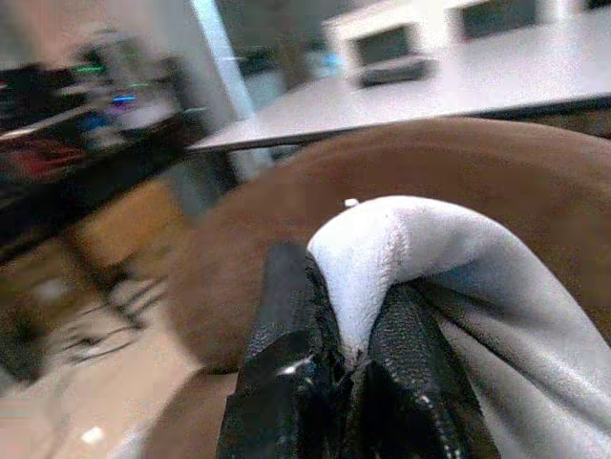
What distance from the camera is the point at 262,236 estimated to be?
28.34 inches

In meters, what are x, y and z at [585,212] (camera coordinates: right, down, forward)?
(0.272, -0.014, 0.375)

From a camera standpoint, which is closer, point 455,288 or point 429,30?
point 455,288

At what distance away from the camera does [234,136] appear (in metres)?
1.010

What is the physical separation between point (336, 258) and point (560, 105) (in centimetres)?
60.8

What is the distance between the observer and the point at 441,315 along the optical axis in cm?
9.2

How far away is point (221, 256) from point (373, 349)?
682 mm

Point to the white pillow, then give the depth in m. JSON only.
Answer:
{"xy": [457, 288], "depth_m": 0.089}

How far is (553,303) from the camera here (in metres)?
0.085

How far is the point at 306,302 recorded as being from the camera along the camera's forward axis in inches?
2.49

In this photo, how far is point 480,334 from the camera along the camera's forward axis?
0.089 metres

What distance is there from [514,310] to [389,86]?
0.918 meters

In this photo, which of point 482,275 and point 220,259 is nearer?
point 482,275

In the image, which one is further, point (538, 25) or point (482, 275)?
point (538, 25)

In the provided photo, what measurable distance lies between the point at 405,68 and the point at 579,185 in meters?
0.603

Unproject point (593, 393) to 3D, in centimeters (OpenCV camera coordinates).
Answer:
(5.8, 3.3, 7.8)

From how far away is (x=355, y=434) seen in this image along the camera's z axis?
60mm

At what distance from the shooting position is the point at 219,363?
0.755 meters
